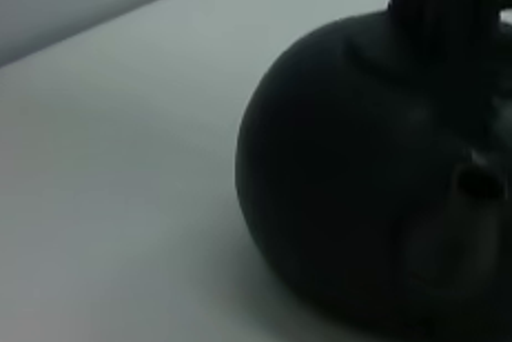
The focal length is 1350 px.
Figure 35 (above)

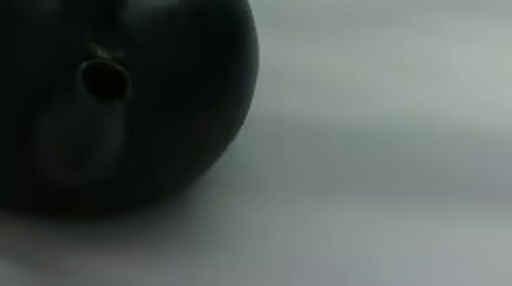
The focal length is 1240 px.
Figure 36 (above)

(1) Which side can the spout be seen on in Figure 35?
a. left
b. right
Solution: b.
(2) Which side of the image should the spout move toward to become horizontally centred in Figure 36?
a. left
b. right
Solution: b.
